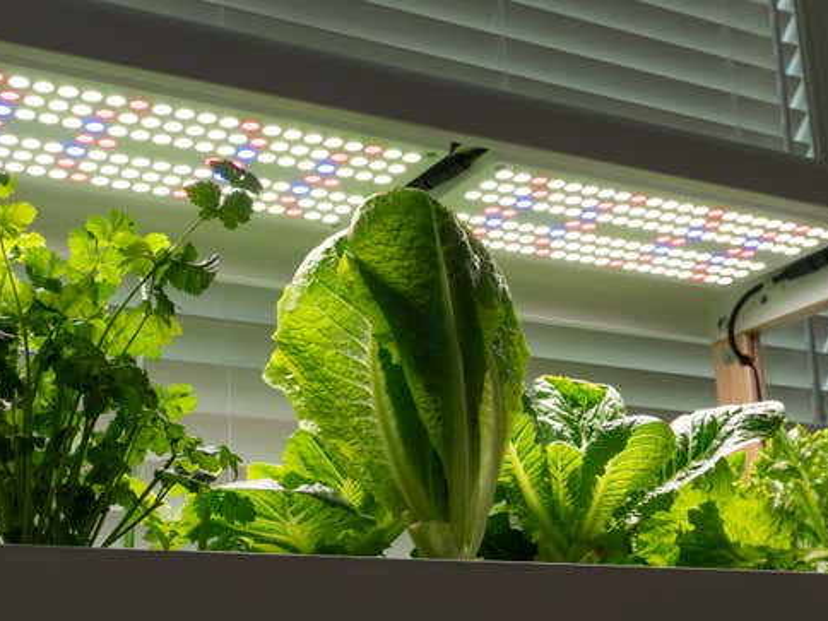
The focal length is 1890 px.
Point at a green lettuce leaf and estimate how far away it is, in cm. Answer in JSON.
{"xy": [406, 365], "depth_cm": 112.4}
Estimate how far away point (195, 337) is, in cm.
155.9
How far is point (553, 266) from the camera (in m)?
1.531
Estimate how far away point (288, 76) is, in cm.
113.4
